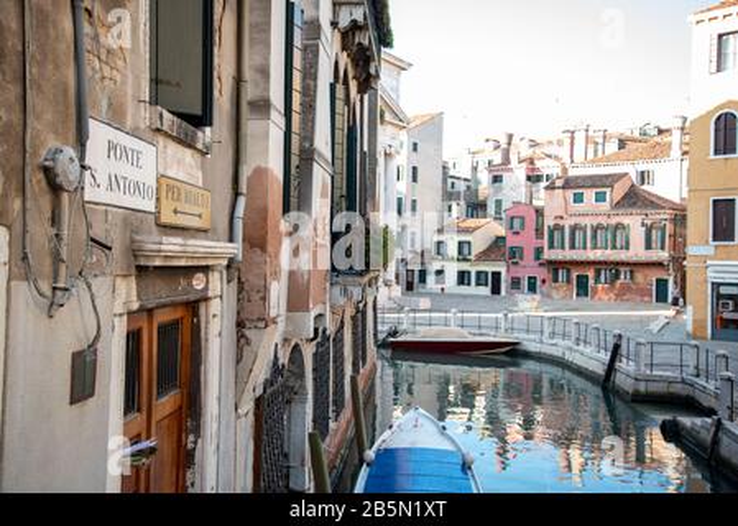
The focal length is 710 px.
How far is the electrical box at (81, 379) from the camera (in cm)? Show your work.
Endpoints: (84, 349), (81, 402)
Real size ≈ 23.9 cm
Size in pixels = √((84 - 81)² + (402 - 349)²) = 53 px
Depth = focal length × real size / size in pixels = 710 × 23.9 / 53 = 320.2 cm
